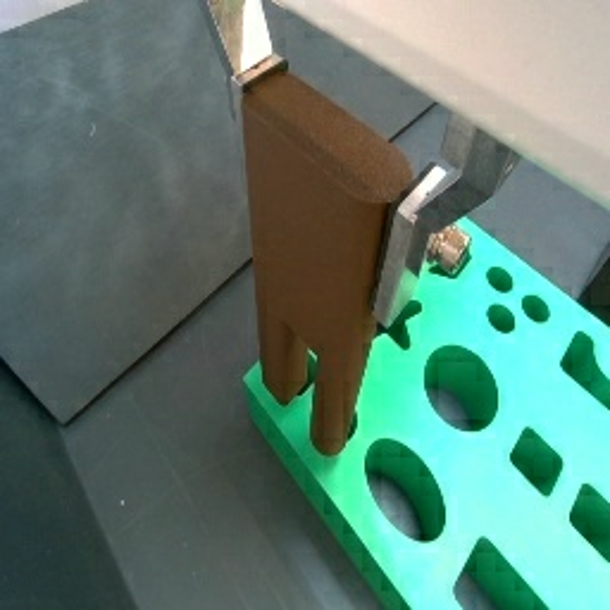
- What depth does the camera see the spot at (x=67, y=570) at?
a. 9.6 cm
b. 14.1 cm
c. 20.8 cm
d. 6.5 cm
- c. 20.8 cm
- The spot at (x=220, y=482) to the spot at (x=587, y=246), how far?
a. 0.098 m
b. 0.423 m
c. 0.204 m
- b. 0.423 m
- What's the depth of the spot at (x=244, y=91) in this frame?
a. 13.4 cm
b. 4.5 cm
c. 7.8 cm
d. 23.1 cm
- a. 13.4 cm
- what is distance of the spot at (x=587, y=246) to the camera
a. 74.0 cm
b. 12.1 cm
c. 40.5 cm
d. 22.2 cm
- c. 40.5 cm
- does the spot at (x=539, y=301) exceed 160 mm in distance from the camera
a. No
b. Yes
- b. Yes
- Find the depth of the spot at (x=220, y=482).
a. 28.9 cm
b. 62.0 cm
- a. 28.9 cm
